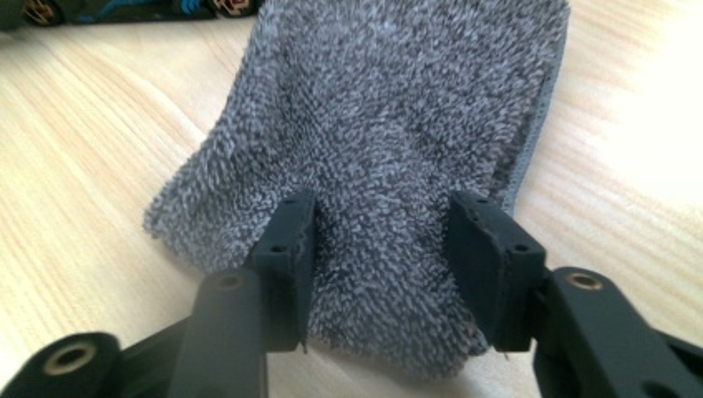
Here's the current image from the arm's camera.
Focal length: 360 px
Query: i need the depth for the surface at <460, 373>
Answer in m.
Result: 0.103 metres
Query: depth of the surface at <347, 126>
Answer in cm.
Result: 10.6 centimetres
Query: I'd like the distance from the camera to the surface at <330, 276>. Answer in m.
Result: 0.087 metres
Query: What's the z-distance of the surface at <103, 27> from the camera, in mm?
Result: 172 millimetres
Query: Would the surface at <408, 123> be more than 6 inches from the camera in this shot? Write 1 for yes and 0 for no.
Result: 0
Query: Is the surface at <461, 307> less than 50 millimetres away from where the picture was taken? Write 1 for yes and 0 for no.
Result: 0
